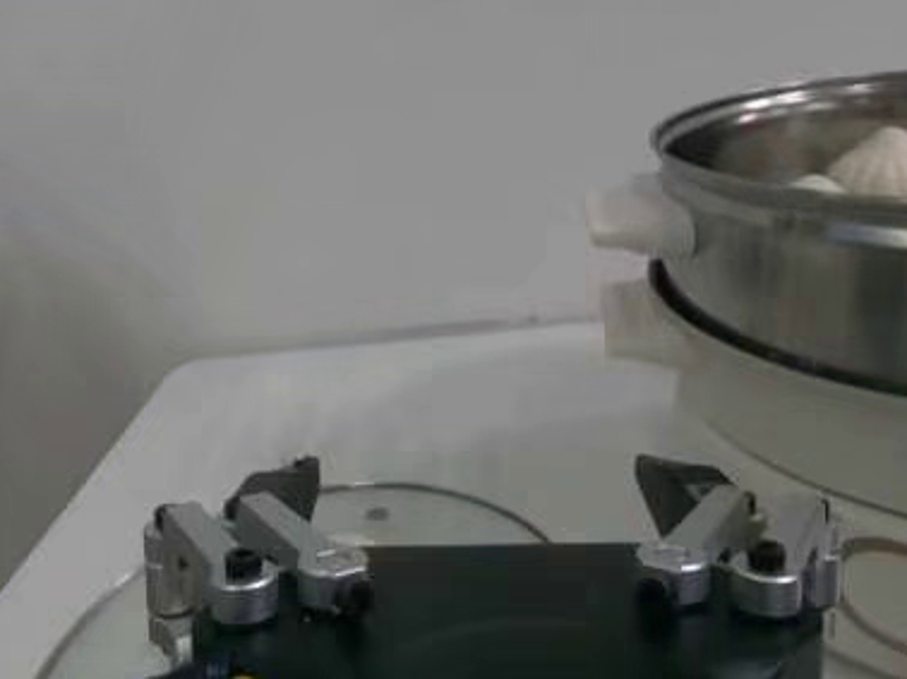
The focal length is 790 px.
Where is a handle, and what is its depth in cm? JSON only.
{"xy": [637, 219], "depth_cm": 35.8}
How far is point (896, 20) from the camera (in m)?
0.63
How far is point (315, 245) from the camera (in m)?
0.72
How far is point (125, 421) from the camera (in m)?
0.79
